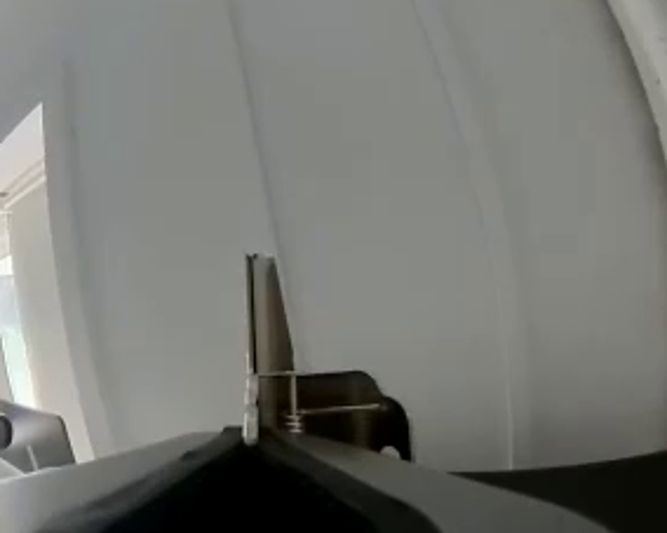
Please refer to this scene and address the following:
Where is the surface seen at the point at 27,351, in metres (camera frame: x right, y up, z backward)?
(-1.137, -0.346, -1.005)

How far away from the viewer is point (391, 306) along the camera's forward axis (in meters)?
0.47

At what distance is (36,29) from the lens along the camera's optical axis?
0.67 metres

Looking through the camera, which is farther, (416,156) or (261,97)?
(261,97)

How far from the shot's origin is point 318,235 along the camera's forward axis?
0.49 meters

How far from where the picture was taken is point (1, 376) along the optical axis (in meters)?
1.11

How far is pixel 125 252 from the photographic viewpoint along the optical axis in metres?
0.60

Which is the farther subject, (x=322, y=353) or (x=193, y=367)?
(x=193, y=367)

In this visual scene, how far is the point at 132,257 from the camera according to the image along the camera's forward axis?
599 mm

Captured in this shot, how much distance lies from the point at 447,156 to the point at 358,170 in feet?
0.38

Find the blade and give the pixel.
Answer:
[261,332]

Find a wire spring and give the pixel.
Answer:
(337,412)

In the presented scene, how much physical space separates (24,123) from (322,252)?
0.94 metres

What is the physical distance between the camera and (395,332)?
18.65 inches

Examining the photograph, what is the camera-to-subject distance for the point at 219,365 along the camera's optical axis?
557mm

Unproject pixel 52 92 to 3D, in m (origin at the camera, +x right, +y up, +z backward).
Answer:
(-0.690, 0.449, -0.651)

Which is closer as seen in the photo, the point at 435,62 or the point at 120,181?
the point at 435,62

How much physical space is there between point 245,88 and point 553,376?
0.59 meters

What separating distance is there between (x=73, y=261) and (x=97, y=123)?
1.031 feet
